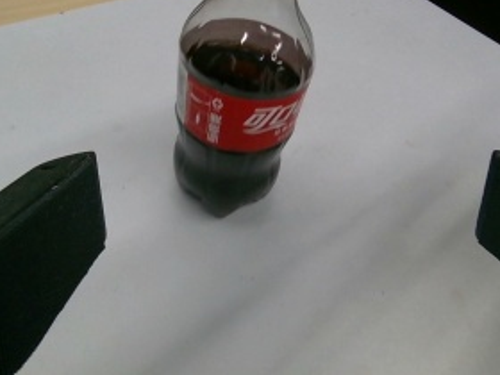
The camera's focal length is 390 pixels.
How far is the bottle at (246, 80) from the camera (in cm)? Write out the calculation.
Real size: about 5.6 cm
Edges: (179, 77), (307, 84)
Size in pixels = sqrt((307 - 179)^2 + (84 - 77)^2) = 128 px
Distance from the camera = focal length * real size / size in pixels = 390 * 5.6 / 128 = 17.1 cm
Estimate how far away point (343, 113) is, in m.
0.316
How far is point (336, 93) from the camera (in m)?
0.330
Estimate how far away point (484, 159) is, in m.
0.313
